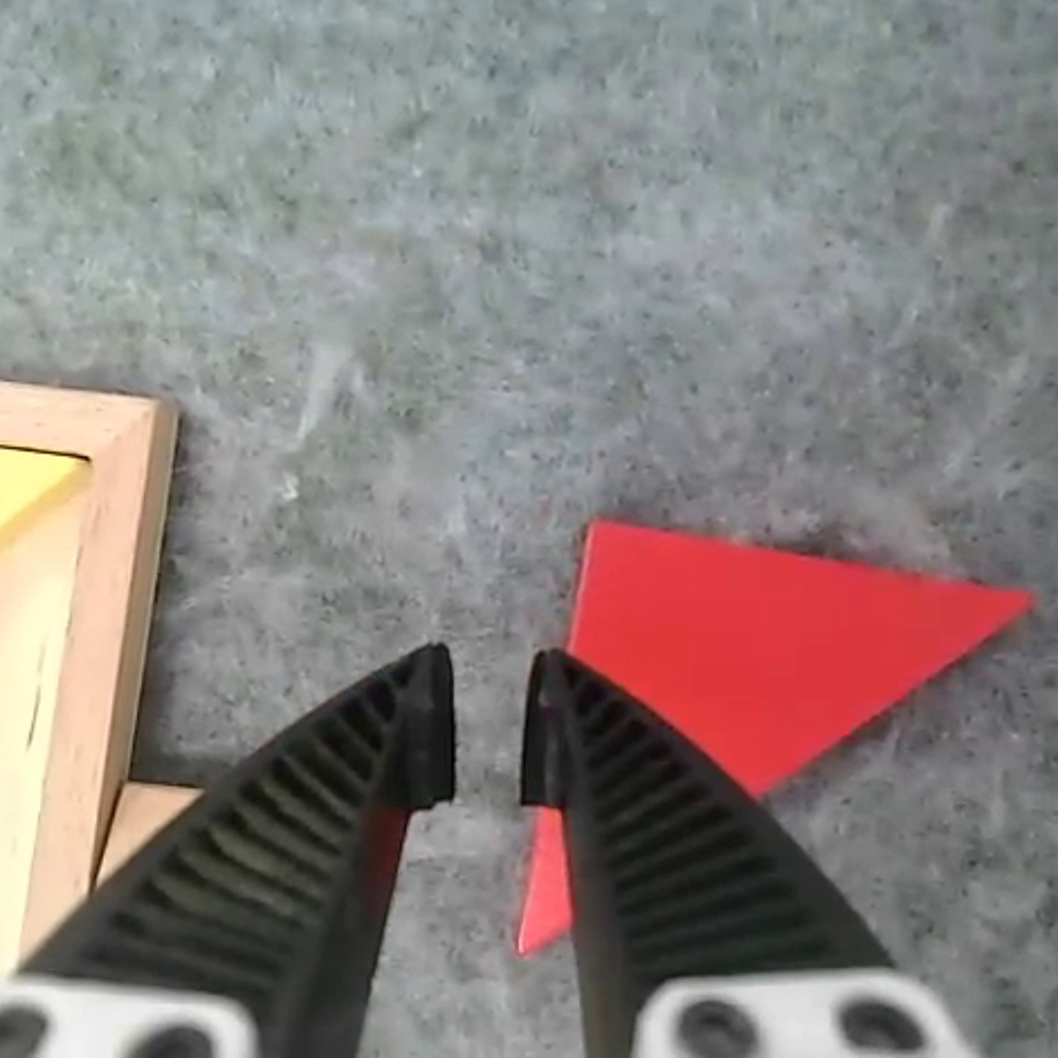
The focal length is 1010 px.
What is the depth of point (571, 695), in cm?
12.0
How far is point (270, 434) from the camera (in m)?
0.171
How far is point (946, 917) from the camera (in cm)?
15.7
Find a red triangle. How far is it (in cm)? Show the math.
Location: (778, 632)
Edge pixels: (772, 785), (810, 557)
Size in pixels = √((810 - 772)² + (785 - 557)²) = 231 px
Physical size ≈ 3.5 cm
Distance = focal length × physical size / size in pixels = 1010 × 3.5 / 231 = 15.3 cm
